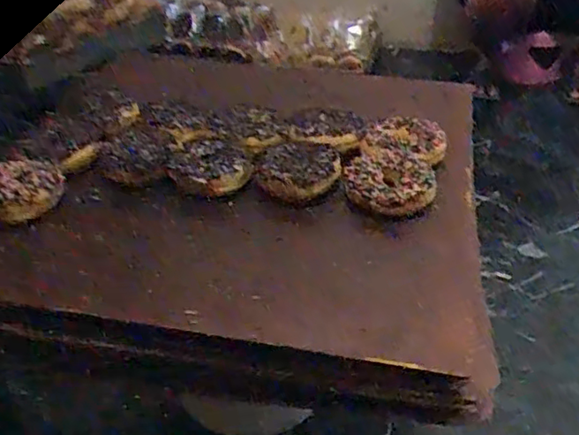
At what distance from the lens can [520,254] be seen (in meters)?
1.382

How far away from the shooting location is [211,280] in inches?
32.22

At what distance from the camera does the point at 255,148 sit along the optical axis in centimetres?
77.8

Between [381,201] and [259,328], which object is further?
[259,328]

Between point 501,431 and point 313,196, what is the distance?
0.565 metres

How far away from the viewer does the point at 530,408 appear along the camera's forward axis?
1038mm

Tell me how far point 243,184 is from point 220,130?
11.4 centimetres

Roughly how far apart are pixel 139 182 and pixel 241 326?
9.40 inches

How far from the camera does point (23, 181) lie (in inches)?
27.40

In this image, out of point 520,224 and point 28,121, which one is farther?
point 520,224

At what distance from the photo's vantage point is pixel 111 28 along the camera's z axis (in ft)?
4.321

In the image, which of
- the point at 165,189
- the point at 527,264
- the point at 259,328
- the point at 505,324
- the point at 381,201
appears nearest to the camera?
the point at 381,201

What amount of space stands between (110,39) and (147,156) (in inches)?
26.79

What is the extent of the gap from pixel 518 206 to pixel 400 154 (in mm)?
884

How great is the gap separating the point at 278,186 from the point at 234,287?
7.23 inches

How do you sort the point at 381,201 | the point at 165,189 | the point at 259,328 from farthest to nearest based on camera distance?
the point at 259,328 > the point at 165,189 > the point at 381,201

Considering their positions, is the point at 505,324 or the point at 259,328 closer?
the point at 259,328

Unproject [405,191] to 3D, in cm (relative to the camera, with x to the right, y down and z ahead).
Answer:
(12.4, -2.8, 65.9)

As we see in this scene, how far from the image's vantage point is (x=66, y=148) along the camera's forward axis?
78.3cm

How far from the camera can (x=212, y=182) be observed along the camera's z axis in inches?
27.94

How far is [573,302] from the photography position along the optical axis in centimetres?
125.3

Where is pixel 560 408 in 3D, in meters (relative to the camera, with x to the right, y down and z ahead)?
(0.455, 0.321, 1.033)

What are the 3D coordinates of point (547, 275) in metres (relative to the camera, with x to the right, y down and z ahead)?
(0.548, 0.123, 1.304)
